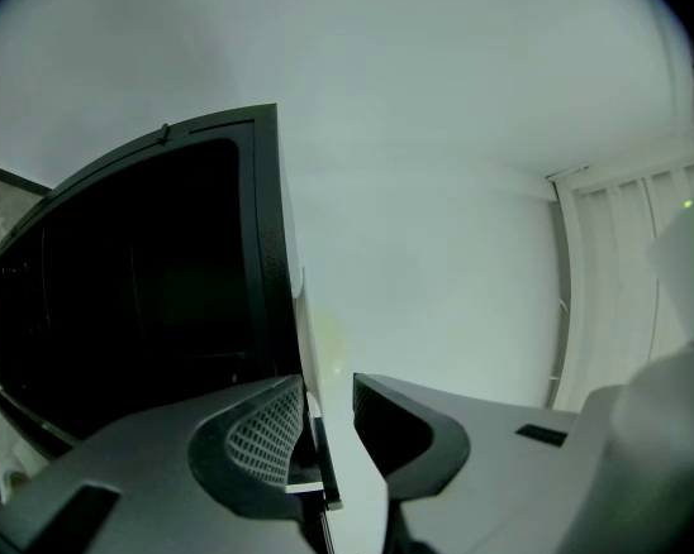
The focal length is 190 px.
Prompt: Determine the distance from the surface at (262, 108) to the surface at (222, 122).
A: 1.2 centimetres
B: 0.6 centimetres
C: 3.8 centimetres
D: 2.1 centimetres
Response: C

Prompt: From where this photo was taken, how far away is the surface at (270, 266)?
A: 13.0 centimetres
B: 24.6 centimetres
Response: A

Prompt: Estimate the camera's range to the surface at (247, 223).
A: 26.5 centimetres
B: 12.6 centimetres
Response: B

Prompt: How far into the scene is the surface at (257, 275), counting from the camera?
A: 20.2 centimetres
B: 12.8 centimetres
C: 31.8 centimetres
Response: B

